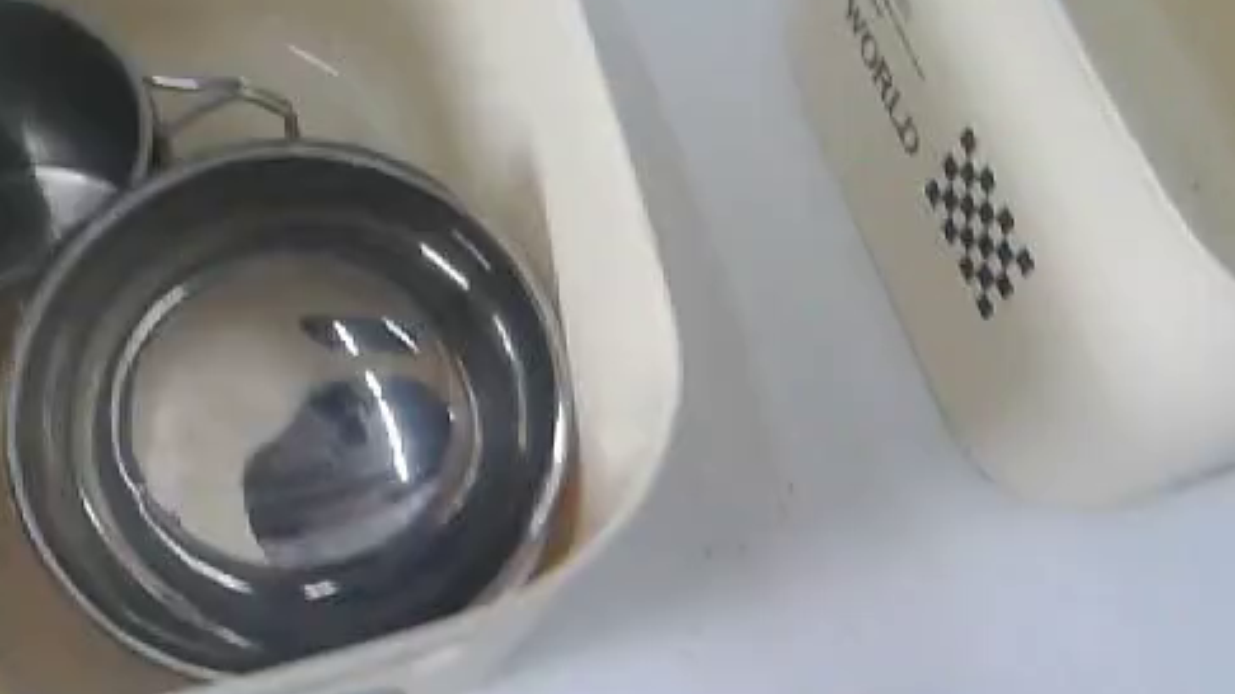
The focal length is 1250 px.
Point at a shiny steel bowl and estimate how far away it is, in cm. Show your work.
Position in the image: (283, 415)
Edges: (9, 470), (555, 327)
Apparent size = √((555 - 9)² + (470 - 327)²) = 564 px
Real size ≈ 11.7 cm
Distance from the camera = focal length · real size / apparent size = 1250 · 11.7 / 564 = 25.9 cm
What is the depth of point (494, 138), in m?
0.315
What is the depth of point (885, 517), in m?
0.388
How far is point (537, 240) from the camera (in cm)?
29.4
